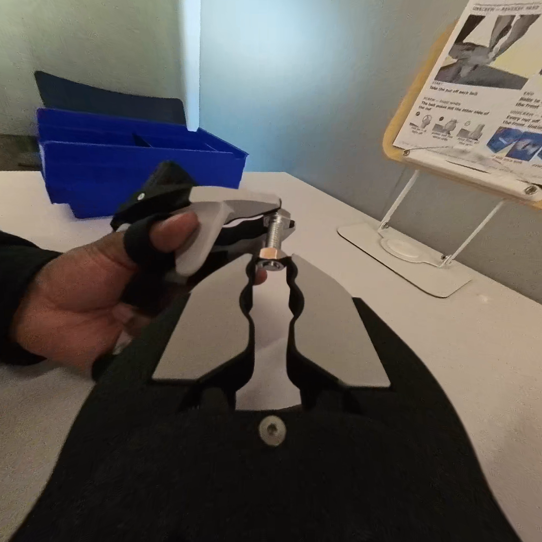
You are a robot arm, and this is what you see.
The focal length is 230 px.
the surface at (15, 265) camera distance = 14.5 centimetres
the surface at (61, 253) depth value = 15.9 centimetres
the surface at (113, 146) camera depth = 29.4 centimetres
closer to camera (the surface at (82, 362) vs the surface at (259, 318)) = the surface at (82, 362)
